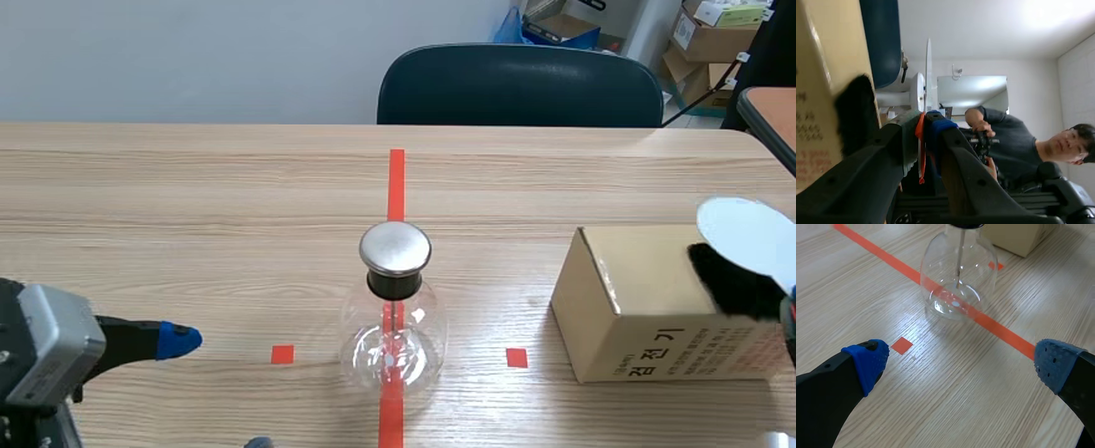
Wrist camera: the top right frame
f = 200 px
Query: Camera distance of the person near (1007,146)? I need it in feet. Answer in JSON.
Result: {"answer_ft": 3.5}
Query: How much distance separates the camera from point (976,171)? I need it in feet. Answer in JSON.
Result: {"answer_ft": 0.2}
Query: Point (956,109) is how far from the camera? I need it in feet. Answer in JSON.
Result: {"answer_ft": 10.3}
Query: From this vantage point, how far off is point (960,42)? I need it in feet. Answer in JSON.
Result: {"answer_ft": 7.5}
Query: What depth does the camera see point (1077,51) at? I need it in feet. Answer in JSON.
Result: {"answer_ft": 7.7}
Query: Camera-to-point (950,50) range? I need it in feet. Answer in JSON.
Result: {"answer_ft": 8.1}
